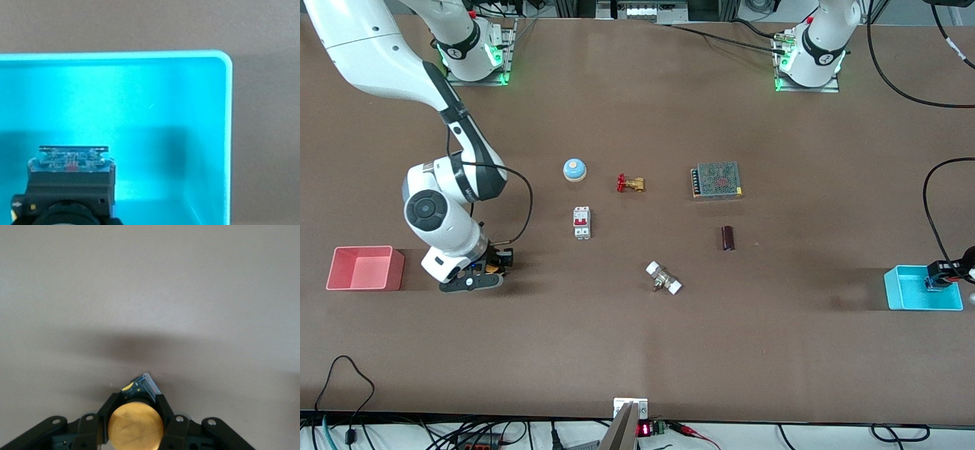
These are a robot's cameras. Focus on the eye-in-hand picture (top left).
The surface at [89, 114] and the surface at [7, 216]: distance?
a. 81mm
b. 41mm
a. 81mm
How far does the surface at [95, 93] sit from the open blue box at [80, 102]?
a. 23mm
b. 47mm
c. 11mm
c. 11mm
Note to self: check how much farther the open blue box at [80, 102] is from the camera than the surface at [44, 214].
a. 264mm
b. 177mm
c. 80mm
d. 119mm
d. 119mm
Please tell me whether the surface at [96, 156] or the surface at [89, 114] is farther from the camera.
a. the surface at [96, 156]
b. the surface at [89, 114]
b. the surface at [89, 114]
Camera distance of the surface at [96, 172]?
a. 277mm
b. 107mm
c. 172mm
c. 172mm
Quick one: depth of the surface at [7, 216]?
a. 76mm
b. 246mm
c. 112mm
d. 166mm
b. 246mm
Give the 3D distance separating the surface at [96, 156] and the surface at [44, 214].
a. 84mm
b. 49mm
b. 49mm
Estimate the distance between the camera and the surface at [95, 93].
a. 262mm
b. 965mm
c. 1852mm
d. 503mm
a. 262mm
